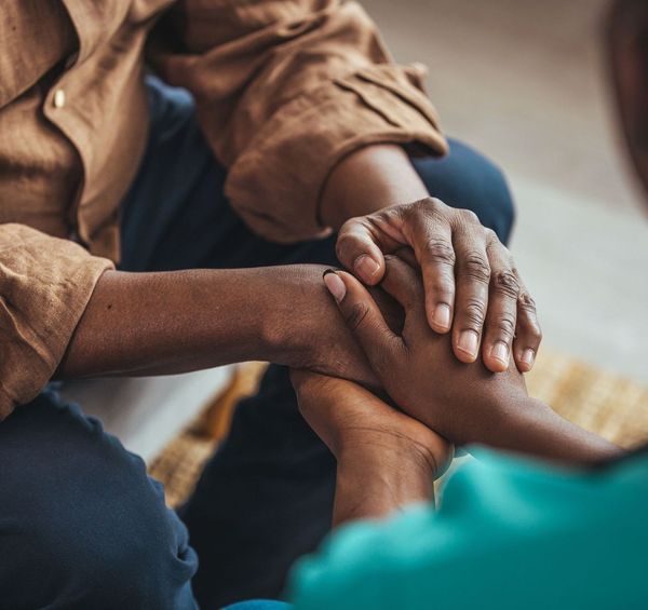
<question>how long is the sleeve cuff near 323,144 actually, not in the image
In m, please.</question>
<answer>0.140 m.</answer>
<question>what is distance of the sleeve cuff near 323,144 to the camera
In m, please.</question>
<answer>0.908 m.</answer>
